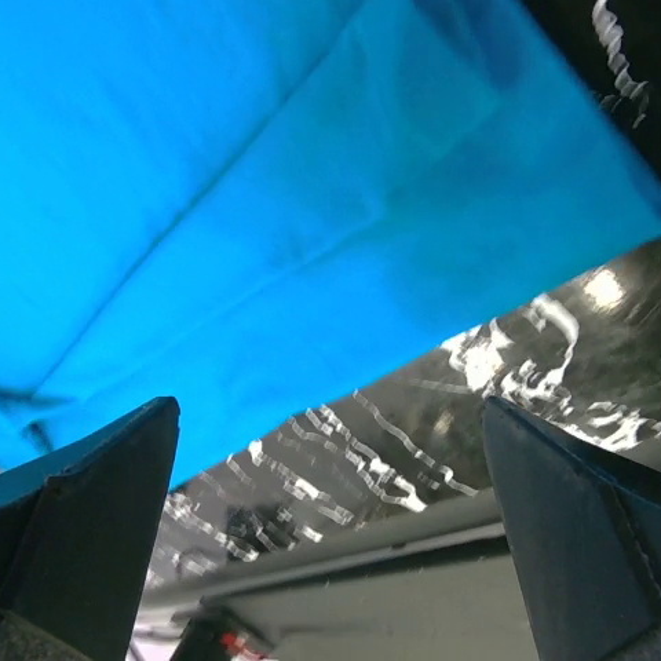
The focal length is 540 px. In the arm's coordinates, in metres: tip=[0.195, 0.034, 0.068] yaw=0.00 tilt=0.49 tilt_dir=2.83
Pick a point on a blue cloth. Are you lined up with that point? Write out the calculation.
Blue cloth: at (233, 207)
Going straight down, the gripper lands at: (398, 300)
Gap right in the image ≈ -0.062 m
Gap up in the image ≈ 0.022 m
Image right, in the arm's axes = (cos(yaw), sin(yaw)) = (cos(0.00), sin(0.00)) = (1.000, 0.000)
Image up, in the arm's axes = (-sin(yaw), cos(yaw)) = (0.000, 1.000)
Move = gap right × image right + gap up × image up = -0.062 × (1.000, 0.000) + 0.022 × (0.000, 1.000) = (-0.062, 0.022) m
New position = tip + move = (0.195, 0.034) + (-0.062, 0.022) = (0.133, 0.056) m
Length of the move = √((-0.062)² + 0.022²) = 0.066 m
Lined up (within 0.02 m)? 0.066 ≥ 0.02, so no
